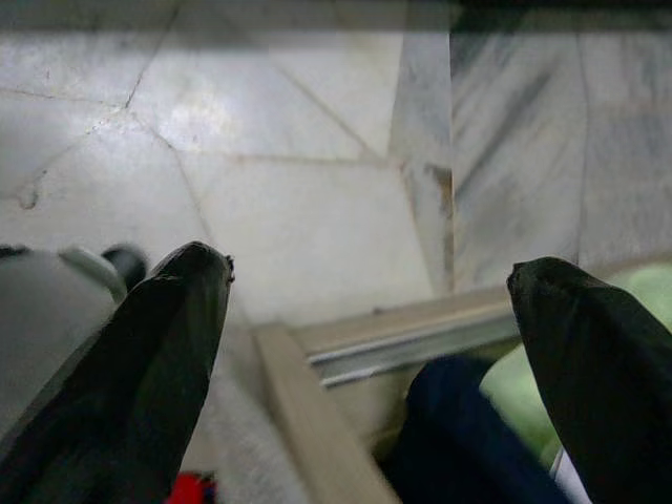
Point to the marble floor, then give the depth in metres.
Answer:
(316, 179), 0.646 metres

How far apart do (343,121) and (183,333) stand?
0.613m

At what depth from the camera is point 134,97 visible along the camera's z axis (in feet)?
1.793

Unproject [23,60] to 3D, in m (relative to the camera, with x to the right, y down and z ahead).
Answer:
(-0.363, -0.223, 0.505)

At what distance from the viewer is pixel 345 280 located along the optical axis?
679 mm

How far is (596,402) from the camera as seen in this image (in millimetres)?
70

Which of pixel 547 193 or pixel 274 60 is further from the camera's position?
pixel 547 193

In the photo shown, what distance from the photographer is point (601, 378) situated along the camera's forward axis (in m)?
0.069

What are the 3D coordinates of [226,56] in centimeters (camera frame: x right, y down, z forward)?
(-14.4, -26.2, 57.6)

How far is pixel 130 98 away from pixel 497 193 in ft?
1.975

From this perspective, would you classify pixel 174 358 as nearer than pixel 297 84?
Yes

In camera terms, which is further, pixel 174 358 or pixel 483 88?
pixel 483 88

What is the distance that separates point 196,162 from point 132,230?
124 millimetres

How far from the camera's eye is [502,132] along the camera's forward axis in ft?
2.468

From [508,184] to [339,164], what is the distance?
1.085 feet

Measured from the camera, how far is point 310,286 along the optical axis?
2.167 feet

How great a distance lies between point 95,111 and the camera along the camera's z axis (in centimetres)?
53.4

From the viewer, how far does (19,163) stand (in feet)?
1.707
